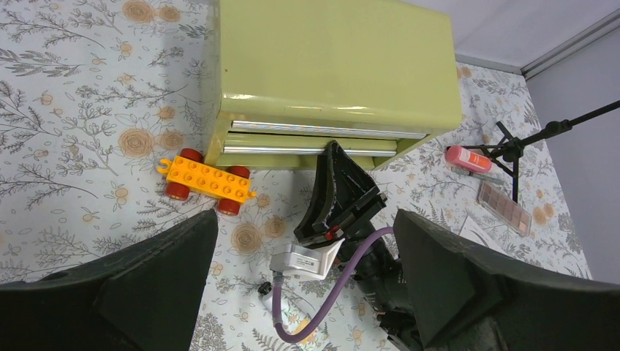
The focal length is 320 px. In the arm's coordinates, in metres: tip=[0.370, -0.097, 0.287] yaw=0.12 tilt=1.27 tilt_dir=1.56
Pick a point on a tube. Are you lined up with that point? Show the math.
Tube: pixel (384, 232)
Where the gripper would land if it went straight down: (223, 268)
Error right in the image: about 0.160 m
Error up in the image: about 0.037 m
Image right, in the arm's axes = (cos(yaw), sin(yaw)) = (cos(0.12), sin(0.12)) = (0.993, 0.120)
Image up, in the arm's axes = (-sin(yaw), cos(yaw)) = (-0.120, 0.993)
Move = error right * image right + error up * image up = 0.160 * (0.993, 0.120) + 0.037 * (-0.120, 0.993) = (0.154, 0.056) m
Target = tip + move = (0.370, -0.097) + (0.154, 0.056) = (0.524, -0.041) m
Length of the move = sqrt(0.154^2 + 0.056^2) = 0.164 m
Lined up (within 0.02 m)? 0.164 >= 0.02, so no
